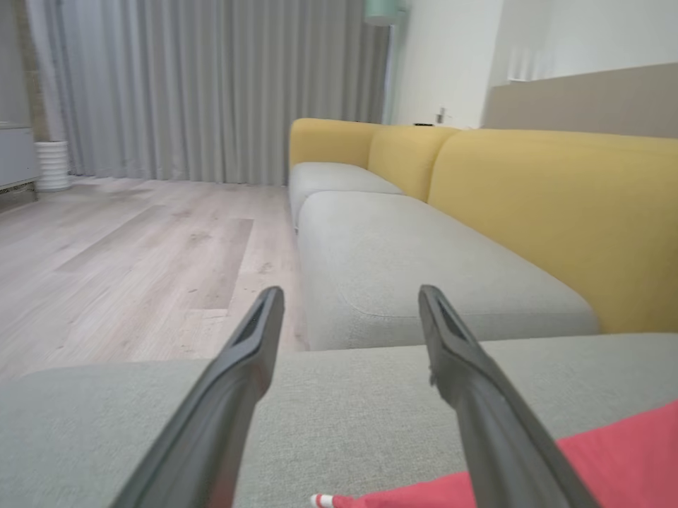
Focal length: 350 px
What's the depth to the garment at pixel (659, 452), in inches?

11 inches

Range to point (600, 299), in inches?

28 inches

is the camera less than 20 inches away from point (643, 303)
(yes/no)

no

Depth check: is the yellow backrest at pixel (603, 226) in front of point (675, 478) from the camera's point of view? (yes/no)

no

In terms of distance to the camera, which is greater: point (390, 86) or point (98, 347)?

point (390, 86)

